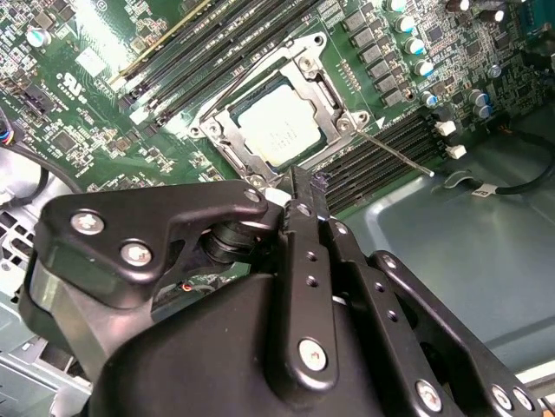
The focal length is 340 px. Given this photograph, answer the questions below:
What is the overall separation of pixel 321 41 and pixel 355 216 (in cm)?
12.5

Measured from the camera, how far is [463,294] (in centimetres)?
17.2

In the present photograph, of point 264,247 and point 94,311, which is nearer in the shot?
point 94,311

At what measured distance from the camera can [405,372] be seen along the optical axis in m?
0.068

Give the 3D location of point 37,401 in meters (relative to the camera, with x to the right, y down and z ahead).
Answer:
(-0.166, 0.136, 0.237)

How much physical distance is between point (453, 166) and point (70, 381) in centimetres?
30.3

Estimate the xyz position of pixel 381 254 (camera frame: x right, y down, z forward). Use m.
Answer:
(0.037, 0.017, 0.119)

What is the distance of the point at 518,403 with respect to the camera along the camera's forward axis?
8.0 cm

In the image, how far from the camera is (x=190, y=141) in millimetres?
226

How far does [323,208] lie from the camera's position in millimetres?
137

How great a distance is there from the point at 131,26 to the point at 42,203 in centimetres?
15.6

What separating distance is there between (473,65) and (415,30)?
45 mm

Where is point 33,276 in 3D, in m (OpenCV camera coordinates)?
(-0.052, 0.015, 0.072)

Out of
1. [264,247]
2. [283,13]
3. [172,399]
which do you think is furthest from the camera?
[283,13]

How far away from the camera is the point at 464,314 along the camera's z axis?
0.165 meters

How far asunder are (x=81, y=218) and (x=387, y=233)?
0.203m

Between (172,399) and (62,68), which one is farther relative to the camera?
(62,68)

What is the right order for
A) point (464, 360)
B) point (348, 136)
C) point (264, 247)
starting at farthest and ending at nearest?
point (348, 136) > point (264, 247) > point (464, 360)

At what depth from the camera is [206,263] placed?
10.5 centimetres

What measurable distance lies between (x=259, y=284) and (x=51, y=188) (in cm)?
24.0

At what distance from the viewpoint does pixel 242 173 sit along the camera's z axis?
0.770 ft

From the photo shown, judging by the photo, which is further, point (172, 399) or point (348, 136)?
point (348, 136)

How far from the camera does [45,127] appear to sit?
0.217m
